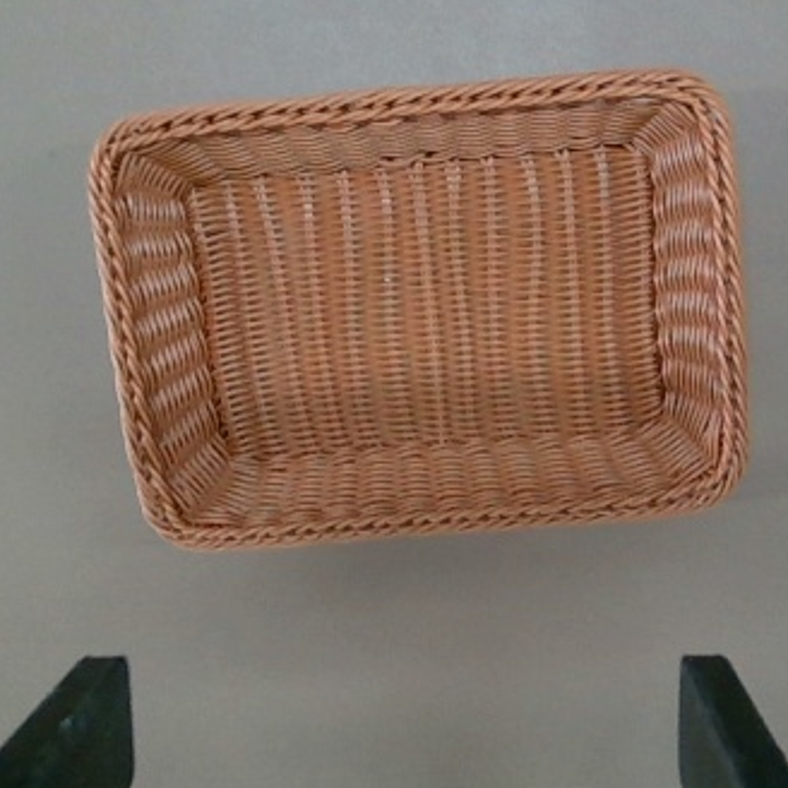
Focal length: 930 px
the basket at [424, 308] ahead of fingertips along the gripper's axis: 39.7 centimetres.
